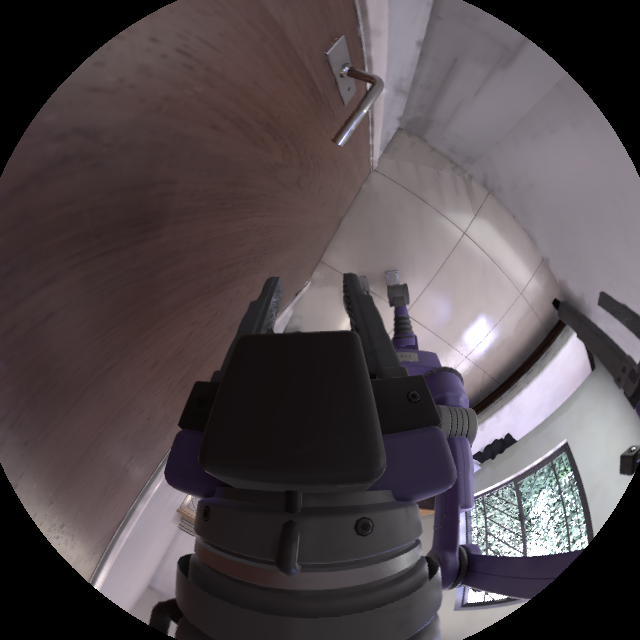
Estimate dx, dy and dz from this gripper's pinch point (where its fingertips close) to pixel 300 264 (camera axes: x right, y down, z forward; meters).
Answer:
(-0.067, -0.179, 0.602)

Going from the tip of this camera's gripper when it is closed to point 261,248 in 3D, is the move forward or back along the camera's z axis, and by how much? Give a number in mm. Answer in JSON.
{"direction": "forward", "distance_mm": 173}

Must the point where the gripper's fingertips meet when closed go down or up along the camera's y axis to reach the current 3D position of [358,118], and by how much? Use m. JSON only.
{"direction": "up", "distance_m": 0.205}

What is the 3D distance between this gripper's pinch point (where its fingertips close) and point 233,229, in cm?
13.7

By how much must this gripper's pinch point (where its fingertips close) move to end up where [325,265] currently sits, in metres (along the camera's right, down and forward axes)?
(0.041, -0.316, 1.140)

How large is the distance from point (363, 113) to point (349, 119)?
0.062 ft

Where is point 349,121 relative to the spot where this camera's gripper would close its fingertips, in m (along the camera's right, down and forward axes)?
(0.041, -0.202, 0.000)

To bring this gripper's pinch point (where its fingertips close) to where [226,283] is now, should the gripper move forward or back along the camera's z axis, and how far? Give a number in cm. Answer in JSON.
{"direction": "forward", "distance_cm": 12.2}

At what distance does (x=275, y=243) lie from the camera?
15.32 inches

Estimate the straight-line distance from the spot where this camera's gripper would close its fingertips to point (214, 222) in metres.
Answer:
0.12

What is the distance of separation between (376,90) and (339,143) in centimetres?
9.3

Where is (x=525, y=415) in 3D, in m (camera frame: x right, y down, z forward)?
(1.778, 0.826, 1.064)

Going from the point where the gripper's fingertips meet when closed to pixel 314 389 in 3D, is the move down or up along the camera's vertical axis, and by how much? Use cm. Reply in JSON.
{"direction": "down", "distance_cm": 4.1}

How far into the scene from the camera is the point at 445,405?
43.5cm

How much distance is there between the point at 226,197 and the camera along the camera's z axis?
17.1cm

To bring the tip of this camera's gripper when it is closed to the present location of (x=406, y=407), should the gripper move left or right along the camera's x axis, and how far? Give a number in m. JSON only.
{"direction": "right", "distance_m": 0.032}

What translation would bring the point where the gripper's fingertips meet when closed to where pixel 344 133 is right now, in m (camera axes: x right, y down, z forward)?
(0.035, -0.189, 0.012)

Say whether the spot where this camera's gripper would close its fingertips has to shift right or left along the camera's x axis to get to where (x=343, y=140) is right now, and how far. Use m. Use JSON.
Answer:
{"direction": "right", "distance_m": 0.034}

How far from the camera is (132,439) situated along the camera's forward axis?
0.18 metres
